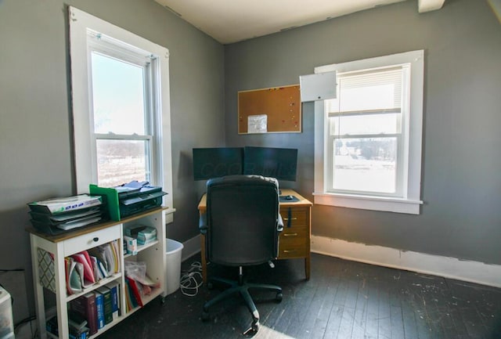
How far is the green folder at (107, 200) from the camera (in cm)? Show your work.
Edges: (91, 184), (119, 220)
Actual span ≈ 30.5 cm
Span in pixels = √((119 − 91)² + (220 − 184)²) = 46 px
Focal length ≈ 250 px
Depth = focal length × actual span ÷ span in pixels = 250 × 30.5 ÷ 46 = 165.8 cm
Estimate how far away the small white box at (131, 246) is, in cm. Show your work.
Edges: (129, 236), (131, 254)
Actual span ≈ 13.2 cm
Span in pixels = √((131 − 129)² + (254 − 236)²) = 18 px
Depth = focal length × actual span ÷ span in pixels = 250 × 13.2 ÷ 18 = 183.3 cm
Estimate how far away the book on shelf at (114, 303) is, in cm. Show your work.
Edges: (111, 282), (118, 317)
Actual span ≈ 24.1 cm
Span in pixels = √((118 − 111)² + (317 − 282)²) = 36 px
Depth = focal length × actual span ÷ span in pixels = 250 × 24.1 ÷ 36 = 167.4 cm
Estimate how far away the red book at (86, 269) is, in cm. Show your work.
Edges: (77, 253), (93, 283)
Actual span ≈ 20.6 cm
Span in pixels = √((93 − 77)² + (283 − 253)²) = 34 px
Depth = focal length × actual span ÷ span in pixels = 250 × 20.6 ÷ 34 = 151.5 cm
